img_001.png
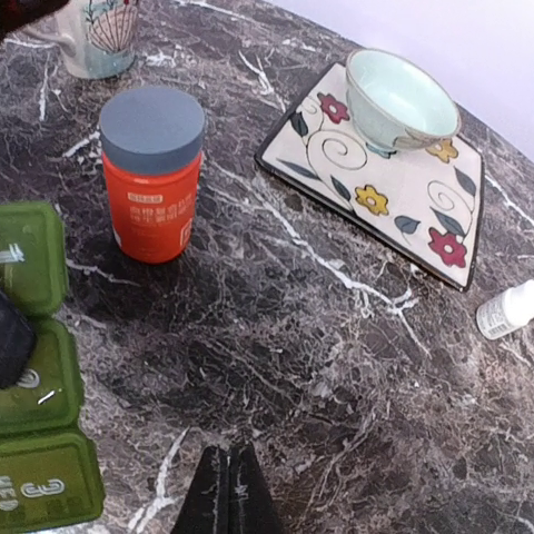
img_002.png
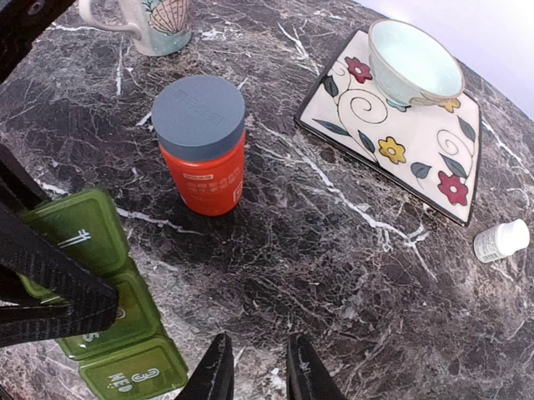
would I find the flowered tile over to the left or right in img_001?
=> right
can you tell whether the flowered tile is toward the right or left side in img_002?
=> right
